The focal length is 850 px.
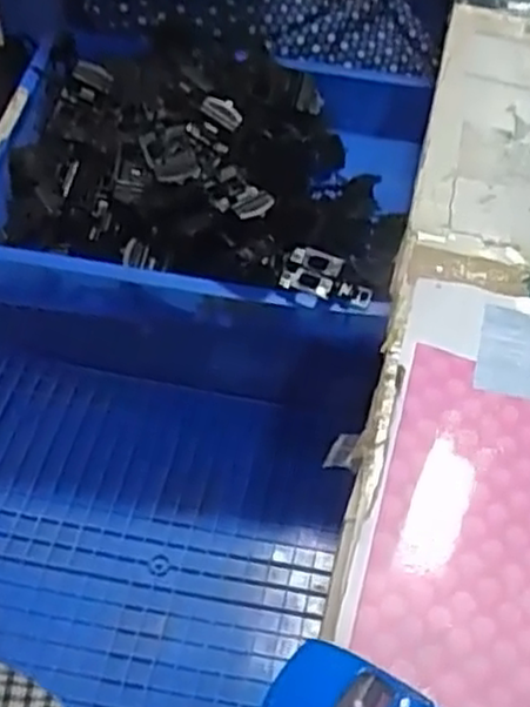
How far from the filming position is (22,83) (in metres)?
1.002

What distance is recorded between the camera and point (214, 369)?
1.072 metres

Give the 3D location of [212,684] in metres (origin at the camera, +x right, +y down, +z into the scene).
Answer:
(-0.051, 0.331, 0.857)

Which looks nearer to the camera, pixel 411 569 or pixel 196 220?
pixel 411 569

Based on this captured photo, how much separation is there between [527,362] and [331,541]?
1.587 feet

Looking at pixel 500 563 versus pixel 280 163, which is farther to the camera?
pixel 280 163

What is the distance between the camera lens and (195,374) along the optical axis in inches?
42.58

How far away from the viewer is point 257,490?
99.1 centimetres

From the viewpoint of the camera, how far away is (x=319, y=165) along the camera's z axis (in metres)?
1.025

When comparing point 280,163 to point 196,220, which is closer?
point 196,220

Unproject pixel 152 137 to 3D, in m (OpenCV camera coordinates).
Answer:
(-0.113, -0.219, 0.880)

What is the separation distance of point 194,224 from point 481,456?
0.447 m

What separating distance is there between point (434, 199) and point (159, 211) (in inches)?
12.57

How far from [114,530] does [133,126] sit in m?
0.439

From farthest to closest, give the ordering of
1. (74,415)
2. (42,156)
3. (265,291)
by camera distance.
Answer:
(74,415) → (42,156) → (265,291)

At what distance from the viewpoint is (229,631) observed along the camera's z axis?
2.926 ft

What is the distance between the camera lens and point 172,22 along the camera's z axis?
1.057 meters

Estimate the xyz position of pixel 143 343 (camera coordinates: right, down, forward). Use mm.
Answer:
(-150, -12, 1086)

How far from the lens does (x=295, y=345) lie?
3.292 feet

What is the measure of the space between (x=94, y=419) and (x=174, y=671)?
1.038 feet

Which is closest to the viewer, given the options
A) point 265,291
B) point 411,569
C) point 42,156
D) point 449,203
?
point 411,569

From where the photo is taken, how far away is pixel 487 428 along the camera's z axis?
1.632 ft

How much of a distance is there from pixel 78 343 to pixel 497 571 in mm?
772
